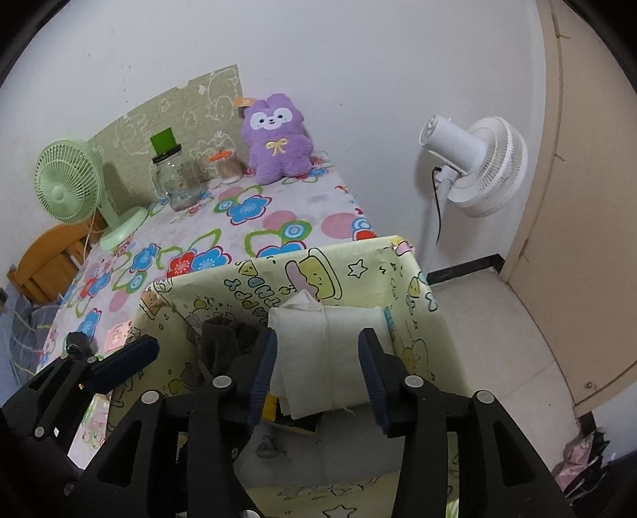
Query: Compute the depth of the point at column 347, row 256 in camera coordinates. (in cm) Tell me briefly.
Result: Estimated at 15.6cm.
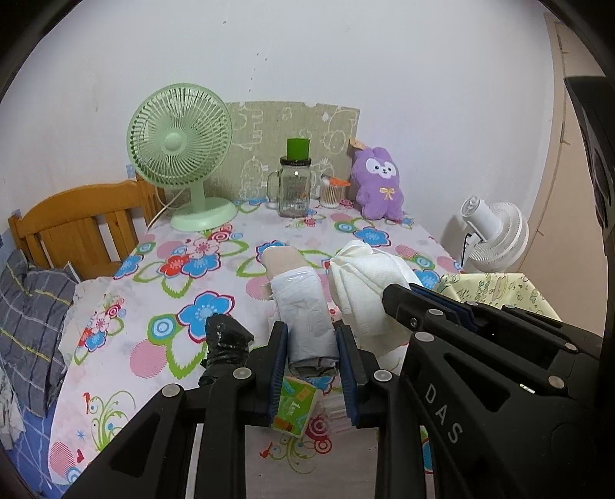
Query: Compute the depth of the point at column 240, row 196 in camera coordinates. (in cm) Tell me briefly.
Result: Estimated at 63.7cm.
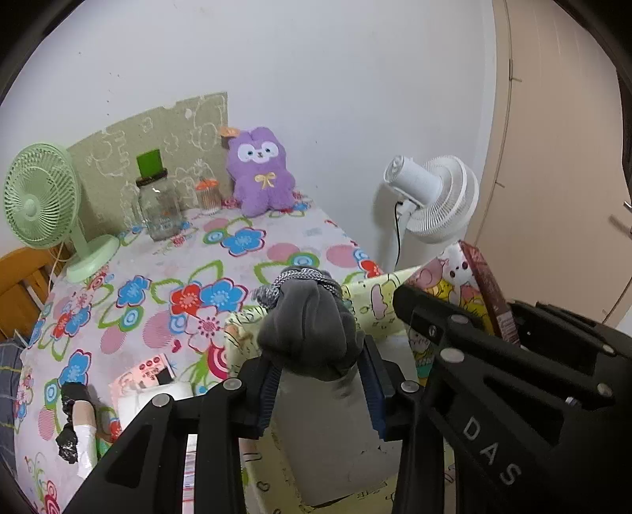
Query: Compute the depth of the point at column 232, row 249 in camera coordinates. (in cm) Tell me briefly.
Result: Estimated at 39.8cm.
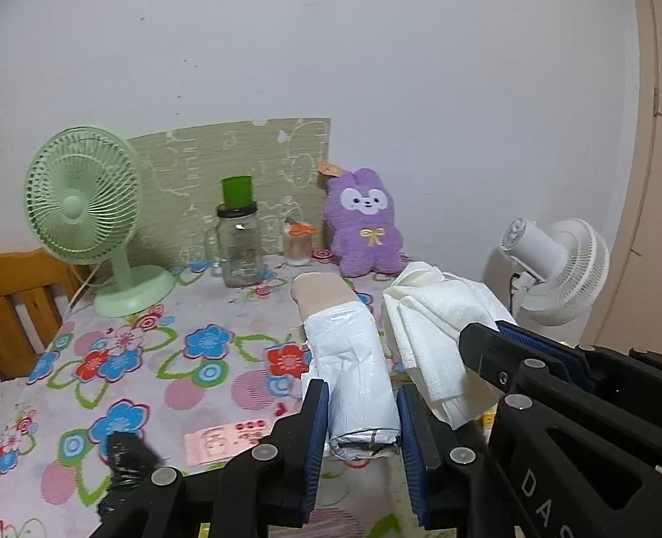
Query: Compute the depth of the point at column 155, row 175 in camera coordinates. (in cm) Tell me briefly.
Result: Estimated at 58.6cm.
